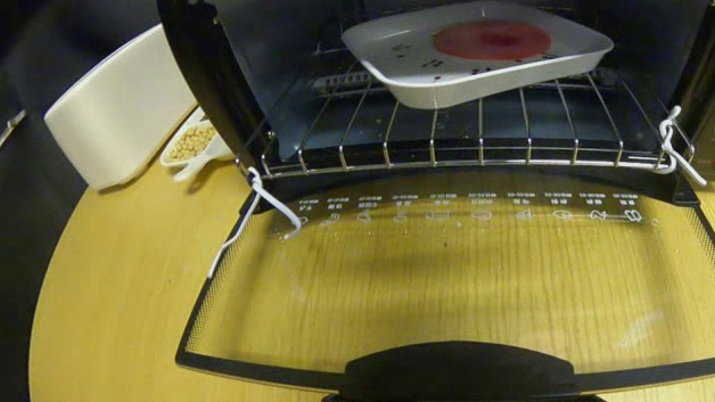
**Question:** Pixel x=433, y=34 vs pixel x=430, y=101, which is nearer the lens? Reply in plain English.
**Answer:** Of pixel x=433, y=34 and pixel x=430, y=101, the camera is closer to pixel x=430, y=101.

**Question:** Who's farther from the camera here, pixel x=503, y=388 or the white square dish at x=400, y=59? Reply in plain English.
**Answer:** Ranking pixel x=503, y=388 and the white square dish at x=400, y=59 by depth, the farther comes out as the white square dish at x=400, y=59.

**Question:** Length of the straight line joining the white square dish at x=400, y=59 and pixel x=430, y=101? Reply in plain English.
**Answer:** Taking depth into account, the white square dish at x=400, y=59 and pixel x=430, y=101 are 5.1 cm apart.

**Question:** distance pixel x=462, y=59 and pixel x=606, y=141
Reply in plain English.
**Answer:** In the real scene, pixel x=462, y=59 and pixel x=606, y=141 are separated by 9.6 cm, point to point.

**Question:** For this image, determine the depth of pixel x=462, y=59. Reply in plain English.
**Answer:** Relative to the camera, pixel x=462, y=59 sits at a depth of 19.5 cm.

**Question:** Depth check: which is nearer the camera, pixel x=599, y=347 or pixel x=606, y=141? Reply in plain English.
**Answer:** Measured from the camera, the closer of pixel x=599, y=347 and pixel x=606, y=141 is pixel x=599, y=347.

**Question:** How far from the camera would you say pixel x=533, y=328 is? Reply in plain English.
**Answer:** The distance from the camera to pixel x=533, y=328 is 15.7 cm.

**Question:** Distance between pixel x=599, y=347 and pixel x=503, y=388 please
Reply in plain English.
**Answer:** The direct distance between pixel x=599, y=347 and pixel x=503, y=388 works out to 6.9 cm.

